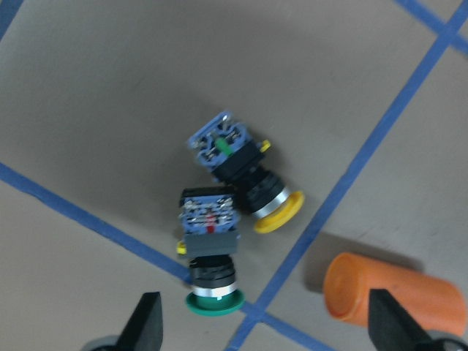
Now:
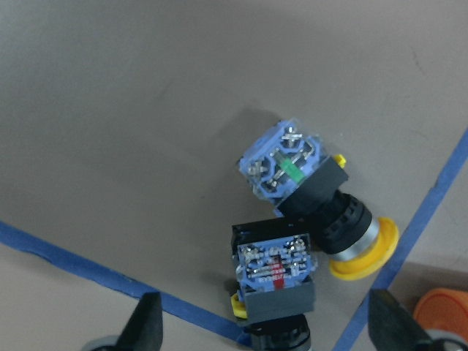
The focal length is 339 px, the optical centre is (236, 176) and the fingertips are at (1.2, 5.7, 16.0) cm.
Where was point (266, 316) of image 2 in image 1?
[200, 253]
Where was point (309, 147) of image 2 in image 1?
[238, 130]
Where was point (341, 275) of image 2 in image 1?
[259, 229]
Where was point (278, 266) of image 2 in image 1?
[211, 216]
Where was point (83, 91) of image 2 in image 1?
[78, 78]
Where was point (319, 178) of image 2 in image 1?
[243, 153]
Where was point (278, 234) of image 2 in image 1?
[213, 192]
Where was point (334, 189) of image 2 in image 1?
[255, 163]
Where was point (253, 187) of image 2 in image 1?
[194, 157]
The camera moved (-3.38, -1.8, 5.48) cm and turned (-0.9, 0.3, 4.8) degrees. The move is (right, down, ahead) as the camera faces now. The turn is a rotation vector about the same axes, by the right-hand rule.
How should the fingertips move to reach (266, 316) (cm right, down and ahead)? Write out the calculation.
Same point in image 1: (200, 253)
Lens distortion: small
Without the rotation = (200, 253) rotated by (0.9, -0.3, -4.8) degrees = (205, 250)
Shift in y = 250 - 316 = -66 px
Pixels from centre = 250 - 176 = 74 px
Depth = (focal length * move down - pixels from centre * move ahead) / shift = (339 * (-1.8) - 74 * 5.48) / (-66) = (-610.2 - 405.52) / (-66) = -1015.72 / (-66) = 15.4 cm
Right of the camera = (x - centre x) * depth / focal length = (266 - 236) * 15.4 / 339 = 1.4 cm
Down from the camera = (y - centre y) * depth / focal length = (316 - 176) * 15.4 / 339 = 6.4 cm
From the fingertips = (right, down, depth) - fingertips = (1.4, 6.4, 15.4) - (1.2, 5.7, 16.0) = (0.2, 0.7, -0.6) cm
Between the fingers? yes
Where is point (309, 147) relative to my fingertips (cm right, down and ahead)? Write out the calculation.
Same point in image 1: (238, 130)
Lens distortion: small
Without the rotation = (238, 130) rotated by (0.9, -0.3, -4.8) degrees = (232, 125)
Shift in x = 232 - 309 = -77 px
Pixels from centre = 232 - 236 = -4 px
Depth = (focal length * move right - pixels from centre * move ahead) / shift = (339 * (-3.38) - (-4) * 5.48) / (-77) = (-1145.82 - (-21.92)) / (-77) = -1123.9 / (-77) = 14.6 cm
Right of the camera = (x - centre x) * depth / focal length = (309 - 236) * 14.6 / 339 = 3.1 cm
Down from the camera = (y - centre y) * depth / focal length = (147 - 176) * 14.6 / 339 = -1.2 cm
From the fingertips = (right, down, depth) - fingertips = (3.1, -1.2, 14.6) - (1.2, 5.7, 16.0) = (1.9, -6.9, -1.4) cm
Between the fingers? no
